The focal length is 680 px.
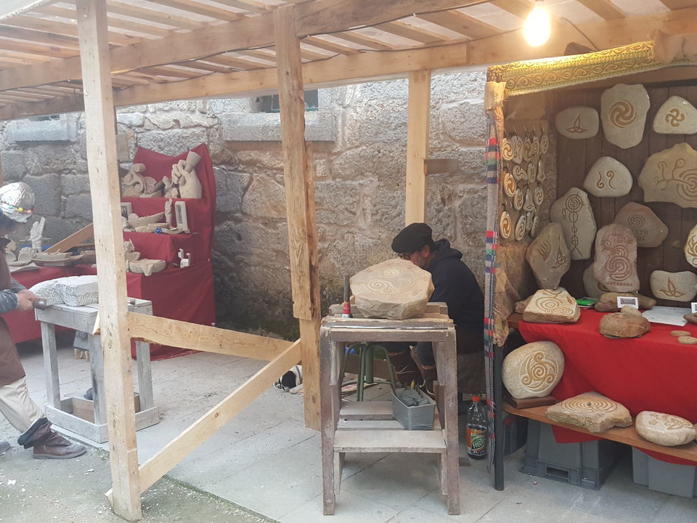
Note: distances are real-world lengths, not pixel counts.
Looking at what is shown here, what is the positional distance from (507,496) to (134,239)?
13.9 feet

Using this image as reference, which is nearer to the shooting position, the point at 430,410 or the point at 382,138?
the point at 430,410

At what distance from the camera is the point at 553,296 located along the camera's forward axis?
378cm

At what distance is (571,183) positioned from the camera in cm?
422

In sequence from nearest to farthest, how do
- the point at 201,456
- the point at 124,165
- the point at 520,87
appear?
1. the point at 520,87
2. the point at 201,456
3. the point at 124,165

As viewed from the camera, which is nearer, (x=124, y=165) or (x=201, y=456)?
(x=201, y=456)

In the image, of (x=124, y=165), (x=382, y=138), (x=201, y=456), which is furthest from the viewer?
(x=124, y=165)

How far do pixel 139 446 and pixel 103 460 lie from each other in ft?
0.75

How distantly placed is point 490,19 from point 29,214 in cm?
296

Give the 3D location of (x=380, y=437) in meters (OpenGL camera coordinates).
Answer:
(0.16, -0.88, -3.41)

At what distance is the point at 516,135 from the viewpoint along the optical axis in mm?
3662

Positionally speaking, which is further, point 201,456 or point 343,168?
point 343,168

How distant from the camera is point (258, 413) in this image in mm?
4757

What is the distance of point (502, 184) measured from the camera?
3.48m

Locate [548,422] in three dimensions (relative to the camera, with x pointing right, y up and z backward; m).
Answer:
(1.02, -0.82, -3.46)

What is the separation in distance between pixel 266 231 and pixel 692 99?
13.1ft

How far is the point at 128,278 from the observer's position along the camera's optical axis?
19.4 feet

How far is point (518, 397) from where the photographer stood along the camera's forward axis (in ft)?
11.7

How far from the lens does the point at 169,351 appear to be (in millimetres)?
6331

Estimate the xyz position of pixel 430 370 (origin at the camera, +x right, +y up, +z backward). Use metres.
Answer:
(0.52, -0.70, -4.37)

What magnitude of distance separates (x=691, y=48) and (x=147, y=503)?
11.3 feet

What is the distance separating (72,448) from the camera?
13.7 feet

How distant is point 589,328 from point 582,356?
5.9 inches
